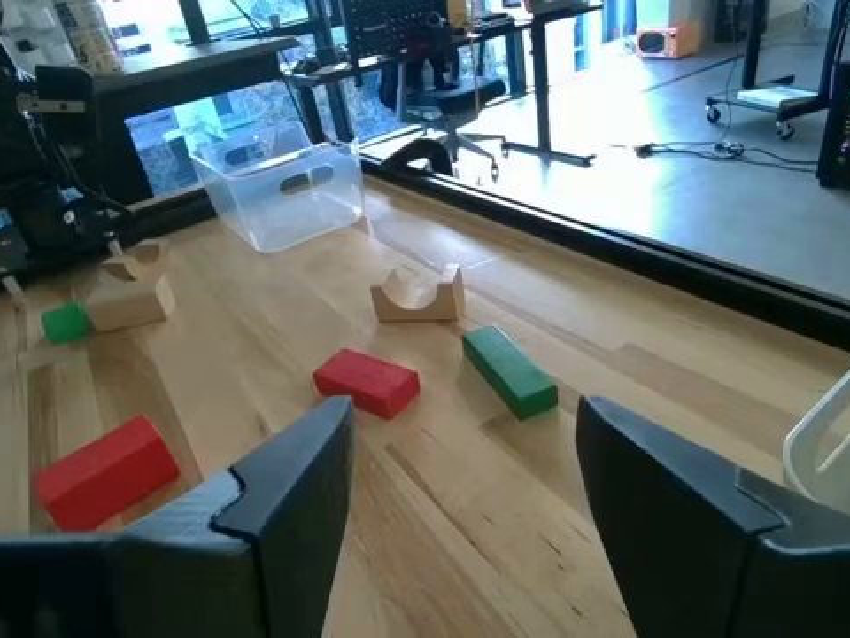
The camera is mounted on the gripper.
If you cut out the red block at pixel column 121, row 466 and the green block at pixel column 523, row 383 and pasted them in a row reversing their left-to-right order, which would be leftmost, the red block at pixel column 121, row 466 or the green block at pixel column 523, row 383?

the green block

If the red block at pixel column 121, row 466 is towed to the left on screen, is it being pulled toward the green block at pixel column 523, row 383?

no

